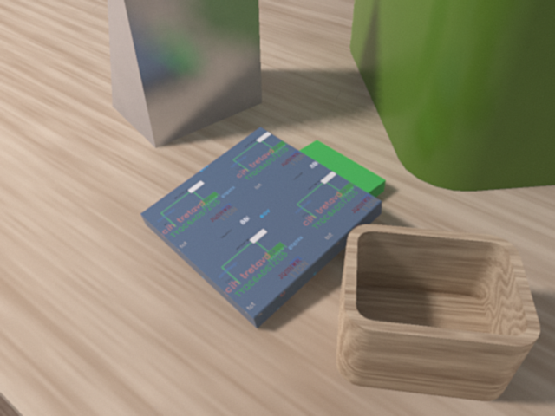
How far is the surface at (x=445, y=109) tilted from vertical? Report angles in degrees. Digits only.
0
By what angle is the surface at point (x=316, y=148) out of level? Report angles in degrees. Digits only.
0
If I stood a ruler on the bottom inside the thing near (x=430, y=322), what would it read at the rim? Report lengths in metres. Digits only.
0.04
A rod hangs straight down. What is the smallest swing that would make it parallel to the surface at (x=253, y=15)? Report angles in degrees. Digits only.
0
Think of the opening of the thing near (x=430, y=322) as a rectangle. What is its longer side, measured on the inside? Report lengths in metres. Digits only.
0.06
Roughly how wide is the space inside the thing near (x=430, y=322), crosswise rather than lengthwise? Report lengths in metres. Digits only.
0.05
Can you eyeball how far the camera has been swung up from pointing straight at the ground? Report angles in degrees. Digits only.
46
